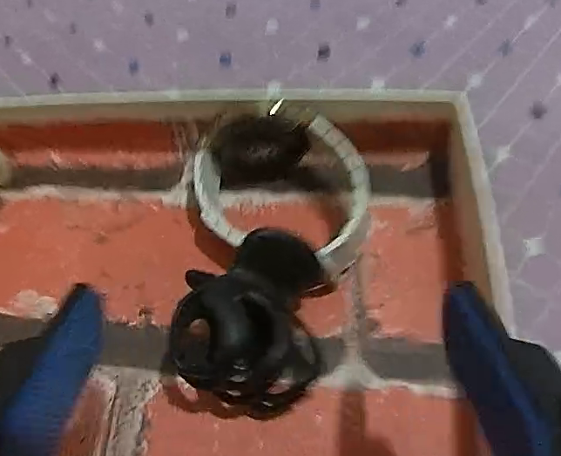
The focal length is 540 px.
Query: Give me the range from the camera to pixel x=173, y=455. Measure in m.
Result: Pixel x=173, y=455 sits about 0.170 m away.
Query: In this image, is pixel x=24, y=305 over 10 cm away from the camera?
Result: Yes.
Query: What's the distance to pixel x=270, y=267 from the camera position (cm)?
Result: Depth: 18.6 cm.
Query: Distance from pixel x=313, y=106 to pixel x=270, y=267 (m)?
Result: Estimated: 0.075 m.
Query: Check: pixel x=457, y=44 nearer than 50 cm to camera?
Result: Yes.
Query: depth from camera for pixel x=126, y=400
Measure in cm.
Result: Looks like 18.2 cm.
